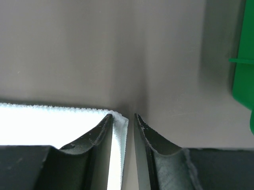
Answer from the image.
(1) Has the towel at (47, 123) got more than 24 centimetres of space between it and the camera? True or false?
Solution: false
(2) Has pixel (61, 72) got more than 20 centimetres of space between it and the camera? True or false?
Solution: false
(3) Has pixel (227, 58) got more than 32 centimetres of space between it and the camera? True or false?
Solution: false
